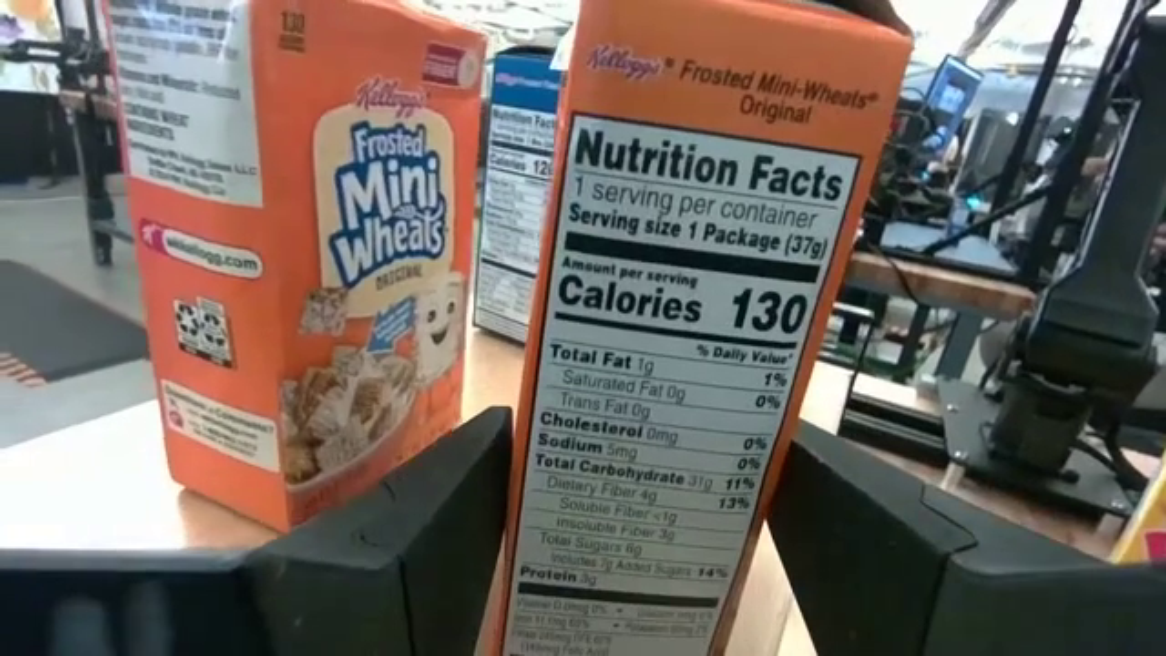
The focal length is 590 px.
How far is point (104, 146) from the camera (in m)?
2.966
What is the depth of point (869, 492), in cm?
7.1
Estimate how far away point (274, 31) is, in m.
0.102
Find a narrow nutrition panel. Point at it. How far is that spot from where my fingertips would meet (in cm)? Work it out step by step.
Where the fingertips would meet: at (641, 436), depth ~ 11.0 cm
Narrow nutrition panel: at (684, 394), depth ~ 8.3 cm
Forward = object depth - fingertip depth = 8.3 - 11.0 = -2.7 cm
Right of the fingertips ~ 0.4 cm
Down from the fingertips ~ -1.0 cm
Distance = sqrt(forward**2 + right**2 + down**2) = sqrt((-2.7)**2 + 0.4**2 + (-1.0)**2) = 2.9 cm
